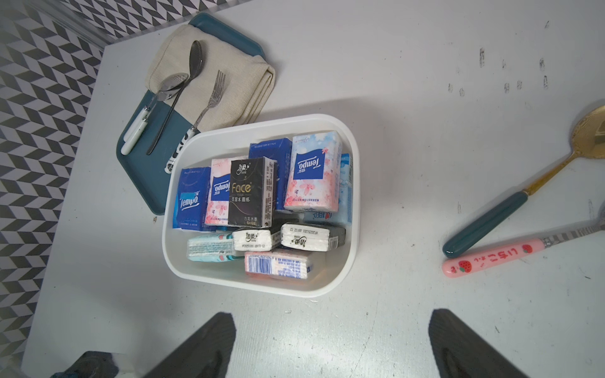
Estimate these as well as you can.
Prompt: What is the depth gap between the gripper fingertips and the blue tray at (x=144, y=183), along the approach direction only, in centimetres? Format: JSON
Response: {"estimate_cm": 28.7}

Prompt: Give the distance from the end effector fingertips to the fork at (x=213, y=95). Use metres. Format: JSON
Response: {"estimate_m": 0.348}

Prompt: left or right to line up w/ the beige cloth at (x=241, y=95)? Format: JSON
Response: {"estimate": "left"}

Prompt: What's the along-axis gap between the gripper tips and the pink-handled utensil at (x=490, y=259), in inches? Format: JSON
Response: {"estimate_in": 3.4}

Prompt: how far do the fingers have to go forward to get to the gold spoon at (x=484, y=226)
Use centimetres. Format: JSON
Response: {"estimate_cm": 10.5}

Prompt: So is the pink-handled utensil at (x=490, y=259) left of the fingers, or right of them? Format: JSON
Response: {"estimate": "right"}

